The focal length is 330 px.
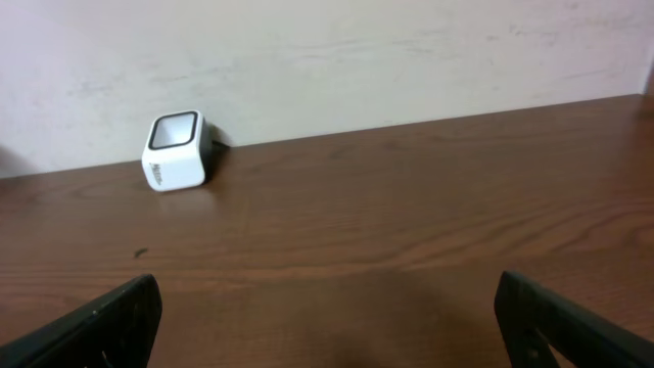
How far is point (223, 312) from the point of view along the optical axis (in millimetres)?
300

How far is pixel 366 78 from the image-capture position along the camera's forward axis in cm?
55.1

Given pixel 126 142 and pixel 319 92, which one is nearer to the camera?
pixel 319 92

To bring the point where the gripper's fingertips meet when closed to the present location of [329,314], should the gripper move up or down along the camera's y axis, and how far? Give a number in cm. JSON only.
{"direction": "down", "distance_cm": 7.7}

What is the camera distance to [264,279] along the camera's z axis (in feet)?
1.07

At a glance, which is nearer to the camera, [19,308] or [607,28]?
[19,308]

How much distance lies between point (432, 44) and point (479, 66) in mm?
90

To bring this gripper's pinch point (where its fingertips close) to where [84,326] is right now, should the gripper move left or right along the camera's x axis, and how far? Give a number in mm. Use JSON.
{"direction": "left", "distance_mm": 47}

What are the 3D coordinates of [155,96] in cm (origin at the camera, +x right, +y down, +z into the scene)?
(-29.2, -14.9, 57.2)

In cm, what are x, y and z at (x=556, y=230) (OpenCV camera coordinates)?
(22.7, 4.7, 32.1)

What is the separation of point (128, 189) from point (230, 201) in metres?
0.21

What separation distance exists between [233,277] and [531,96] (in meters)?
0.56

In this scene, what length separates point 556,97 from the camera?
0.57 meters

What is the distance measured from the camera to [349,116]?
0.59m

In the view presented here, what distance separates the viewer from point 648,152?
1.341 feet

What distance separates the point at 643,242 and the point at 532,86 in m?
0.35

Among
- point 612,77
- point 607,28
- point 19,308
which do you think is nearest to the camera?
point 19,308

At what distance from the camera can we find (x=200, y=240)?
15.51 inches

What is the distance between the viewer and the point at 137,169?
60.2cm

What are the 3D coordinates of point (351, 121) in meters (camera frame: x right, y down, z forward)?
(0.048, -0.109, 0.592)

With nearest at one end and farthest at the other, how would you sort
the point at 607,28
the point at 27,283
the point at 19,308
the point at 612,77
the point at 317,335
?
the point at 317,335 → the point at 19,308 → the point at 27,283 → the point at 607,28 → the point at 612,77

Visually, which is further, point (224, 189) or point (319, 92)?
point (319, 92)

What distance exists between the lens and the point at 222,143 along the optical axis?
0.62 m

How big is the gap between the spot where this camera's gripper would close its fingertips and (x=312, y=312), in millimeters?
205

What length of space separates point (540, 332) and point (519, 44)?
573mm

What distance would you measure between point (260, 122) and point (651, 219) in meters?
0.53

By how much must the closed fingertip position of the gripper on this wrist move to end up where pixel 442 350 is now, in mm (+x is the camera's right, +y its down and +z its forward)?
(87, 87, 144)
